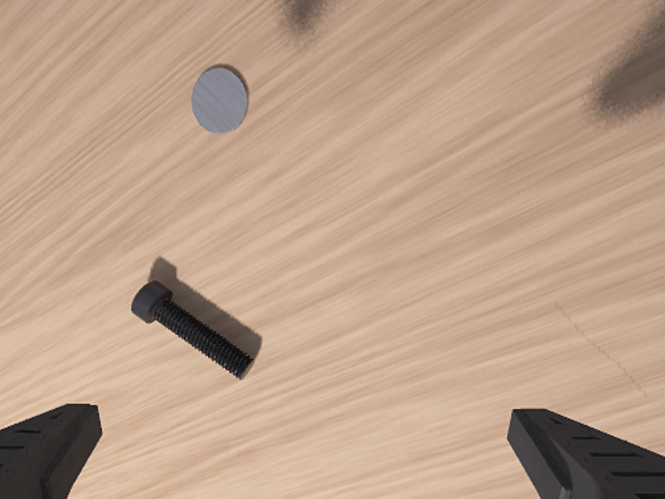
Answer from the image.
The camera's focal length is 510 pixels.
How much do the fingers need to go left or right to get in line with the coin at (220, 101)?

left 1.1 in

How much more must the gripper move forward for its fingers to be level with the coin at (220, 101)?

about 4.1 in

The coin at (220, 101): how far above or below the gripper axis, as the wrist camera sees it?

up 2.1 in

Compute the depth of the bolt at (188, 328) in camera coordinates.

about 7.4 in

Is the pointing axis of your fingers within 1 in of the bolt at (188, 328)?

no

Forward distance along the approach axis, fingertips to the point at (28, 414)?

about 4.8 in

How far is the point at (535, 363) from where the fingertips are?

about 4.0 in

